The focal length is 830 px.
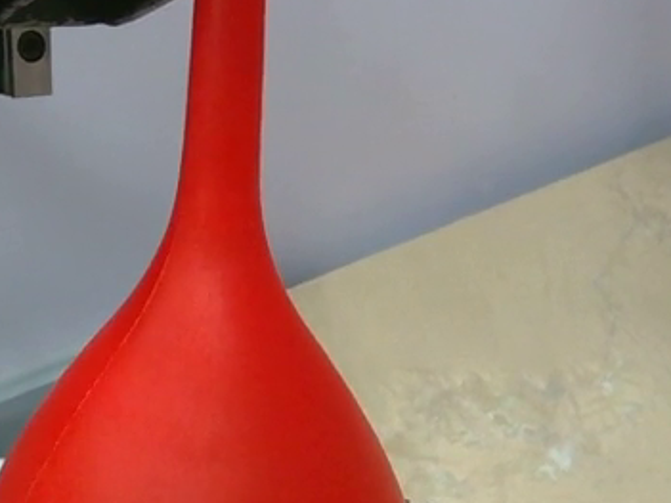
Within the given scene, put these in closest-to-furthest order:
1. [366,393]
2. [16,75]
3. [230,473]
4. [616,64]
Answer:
[230,473]
[16,75]
[366,393]
[616,64]

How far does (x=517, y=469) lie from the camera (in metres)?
0.55

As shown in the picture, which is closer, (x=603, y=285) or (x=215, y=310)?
(x=215, y=310)

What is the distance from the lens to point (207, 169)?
99 mm

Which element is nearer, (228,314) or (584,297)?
(228,314)

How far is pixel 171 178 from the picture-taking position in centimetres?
63.5

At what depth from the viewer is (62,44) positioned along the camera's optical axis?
0.54 m

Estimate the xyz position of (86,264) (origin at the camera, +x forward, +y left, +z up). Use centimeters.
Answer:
(66.7, 20.5, -1.0)

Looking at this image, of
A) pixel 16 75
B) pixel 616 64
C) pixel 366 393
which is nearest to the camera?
pixel 16 75

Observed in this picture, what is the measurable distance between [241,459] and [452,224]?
0.64 metres

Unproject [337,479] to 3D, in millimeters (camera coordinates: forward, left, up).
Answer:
(97, 0, -27)

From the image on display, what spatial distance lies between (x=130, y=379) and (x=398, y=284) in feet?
1.96

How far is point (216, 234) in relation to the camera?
0.10 meters

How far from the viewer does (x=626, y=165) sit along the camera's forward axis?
706 millimetres

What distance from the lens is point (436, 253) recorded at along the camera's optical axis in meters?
0.70

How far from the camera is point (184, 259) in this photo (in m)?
0.10

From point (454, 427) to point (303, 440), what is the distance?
0.51 metres

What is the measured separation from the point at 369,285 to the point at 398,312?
3.9cm

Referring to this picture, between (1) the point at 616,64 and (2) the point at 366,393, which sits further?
(1) the point at 616,64

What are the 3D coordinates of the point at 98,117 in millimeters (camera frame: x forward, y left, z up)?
(584, 169, 95)

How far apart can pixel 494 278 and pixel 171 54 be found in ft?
0.97

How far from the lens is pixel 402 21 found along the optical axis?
611 mm

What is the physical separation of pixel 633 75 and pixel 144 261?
0.41 meters
